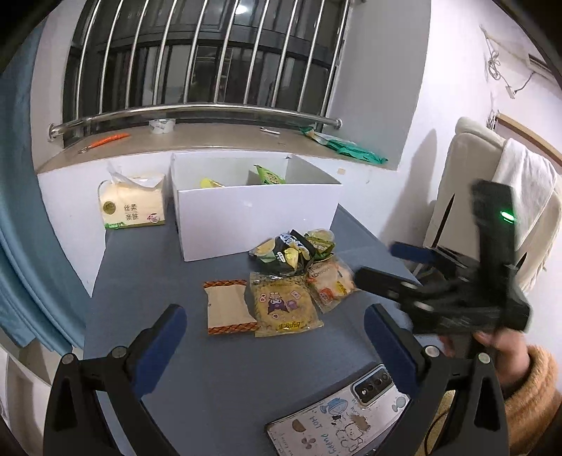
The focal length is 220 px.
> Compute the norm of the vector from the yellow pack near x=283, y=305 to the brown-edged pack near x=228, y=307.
6.8 cm.
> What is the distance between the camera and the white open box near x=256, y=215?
32.5 cm.
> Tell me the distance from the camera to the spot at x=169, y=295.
25.9 cm.
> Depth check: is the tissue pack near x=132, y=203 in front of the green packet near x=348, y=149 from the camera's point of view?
Yes.
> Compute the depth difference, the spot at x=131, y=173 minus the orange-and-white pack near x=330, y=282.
8.7 cm.
